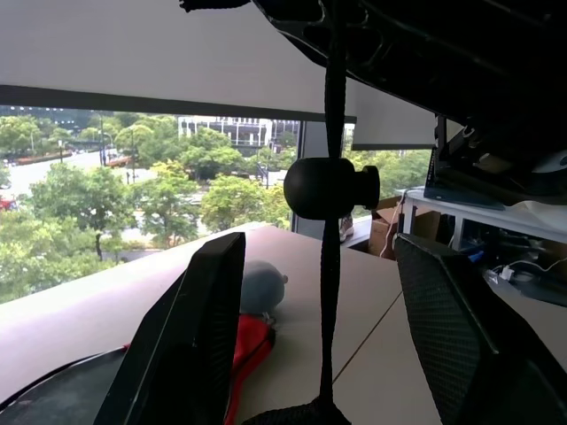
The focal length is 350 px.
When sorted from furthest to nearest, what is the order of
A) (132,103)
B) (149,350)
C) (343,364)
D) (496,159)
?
(132,103), (343,364), (496,159), (149,350)

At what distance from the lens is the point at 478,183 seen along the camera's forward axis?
0.135m

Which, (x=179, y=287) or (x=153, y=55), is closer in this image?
(x=179, y=287)

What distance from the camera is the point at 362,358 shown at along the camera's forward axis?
14.45 inches

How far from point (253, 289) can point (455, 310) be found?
35.2cm

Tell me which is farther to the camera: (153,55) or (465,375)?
(153,55)

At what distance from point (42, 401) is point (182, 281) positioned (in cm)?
26.4

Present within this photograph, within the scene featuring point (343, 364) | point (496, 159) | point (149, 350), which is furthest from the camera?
point (343, 364)

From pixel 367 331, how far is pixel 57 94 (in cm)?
50.0

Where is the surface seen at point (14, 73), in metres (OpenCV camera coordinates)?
(-0.334, -0.175, 0.430)

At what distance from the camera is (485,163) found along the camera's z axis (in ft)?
0.420

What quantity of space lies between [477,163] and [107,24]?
55.2cm

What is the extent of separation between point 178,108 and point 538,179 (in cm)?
59.5

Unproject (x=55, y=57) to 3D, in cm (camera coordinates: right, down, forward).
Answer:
(-30.3, -20.7, 46.0)

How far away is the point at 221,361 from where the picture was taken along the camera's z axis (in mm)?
72

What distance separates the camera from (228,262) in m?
0.083

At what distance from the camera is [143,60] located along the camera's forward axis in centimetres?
54.8

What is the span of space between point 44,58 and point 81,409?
0.432 metres

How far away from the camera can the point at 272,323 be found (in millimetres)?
407

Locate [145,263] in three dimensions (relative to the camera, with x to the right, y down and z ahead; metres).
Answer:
(-0.217, 0.079, 0.549)

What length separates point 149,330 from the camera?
2.55 inches

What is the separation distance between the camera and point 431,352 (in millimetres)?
77
